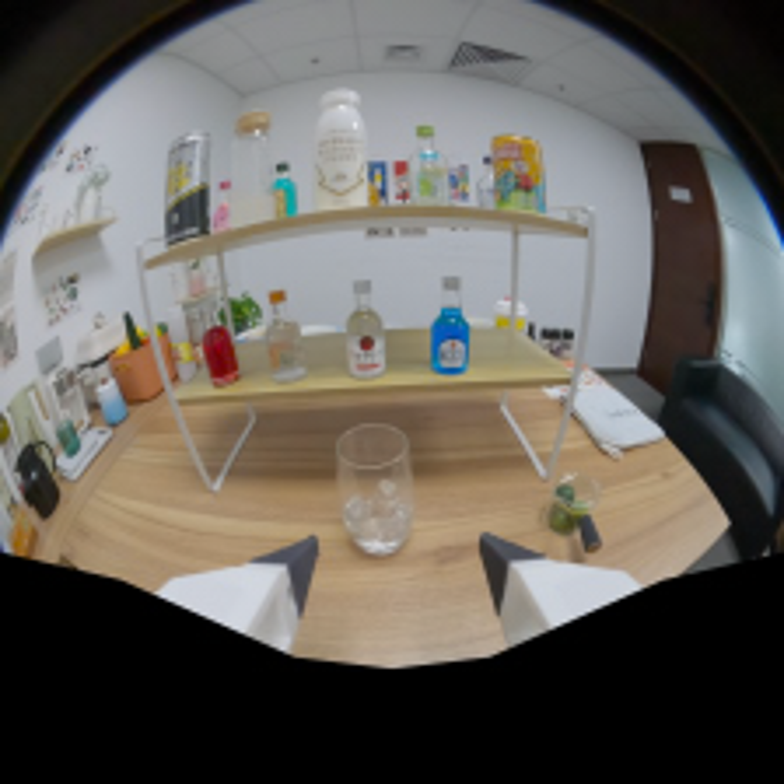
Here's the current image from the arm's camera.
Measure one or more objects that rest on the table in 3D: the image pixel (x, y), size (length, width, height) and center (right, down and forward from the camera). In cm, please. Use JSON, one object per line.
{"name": "clear drinking glass", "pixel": [372, 460], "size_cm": [6.4, 6.3, 13.5], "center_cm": [-1.4, 10.7, 28.5]}

